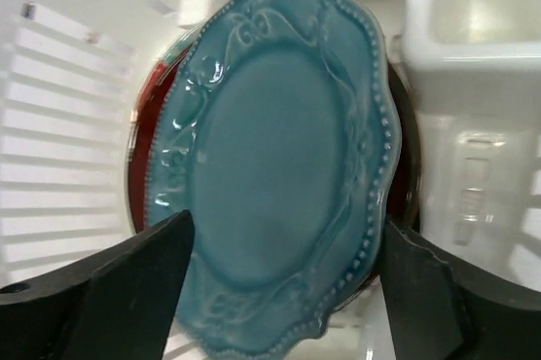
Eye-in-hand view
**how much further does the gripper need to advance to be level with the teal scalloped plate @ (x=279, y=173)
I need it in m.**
approximately 0.043 m

